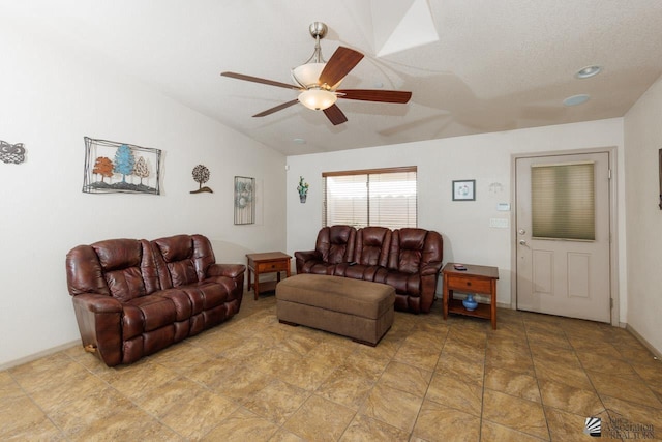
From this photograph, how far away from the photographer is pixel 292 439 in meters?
1.71

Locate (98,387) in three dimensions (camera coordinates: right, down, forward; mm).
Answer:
(-1836, 1317, 2217)

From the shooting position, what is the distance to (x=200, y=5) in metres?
2.15

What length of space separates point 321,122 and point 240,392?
11.0ft

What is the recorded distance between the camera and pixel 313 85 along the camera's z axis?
6.57 feet

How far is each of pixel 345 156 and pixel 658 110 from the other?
150 inches

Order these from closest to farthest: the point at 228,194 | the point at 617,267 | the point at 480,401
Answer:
the point at 480,401 → the point at 617,267 → the point at 228,194

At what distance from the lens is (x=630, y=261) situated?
3195 mm

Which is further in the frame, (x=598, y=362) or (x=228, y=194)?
(x=228, y=194)

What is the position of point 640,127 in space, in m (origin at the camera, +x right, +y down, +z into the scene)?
(3.16, -0.95, 2.86)

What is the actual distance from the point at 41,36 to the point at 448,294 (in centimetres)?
509

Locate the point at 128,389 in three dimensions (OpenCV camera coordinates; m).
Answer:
(-1.58, 1.32, 2.19)

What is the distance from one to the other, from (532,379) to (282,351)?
7.14 feet

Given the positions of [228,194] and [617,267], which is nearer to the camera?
[617,267]

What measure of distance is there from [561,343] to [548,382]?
3.10 ft

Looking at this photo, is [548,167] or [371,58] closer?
[371,58]

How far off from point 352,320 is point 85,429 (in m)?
2.14

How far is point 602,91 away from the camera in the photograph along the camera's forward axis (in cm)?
275

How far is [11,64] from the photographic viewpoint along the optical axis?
250 centimetres

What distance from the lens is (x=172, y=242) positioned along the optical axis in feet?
11.3

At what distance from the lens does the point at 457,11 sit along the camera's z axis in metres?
1.93

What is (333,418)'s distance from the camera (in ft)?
6.17

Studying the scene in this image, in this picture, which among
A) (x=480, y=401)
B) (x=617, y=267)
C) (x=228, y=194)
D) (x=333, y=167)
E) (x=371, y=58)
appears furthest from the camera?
(x=333, y=167)
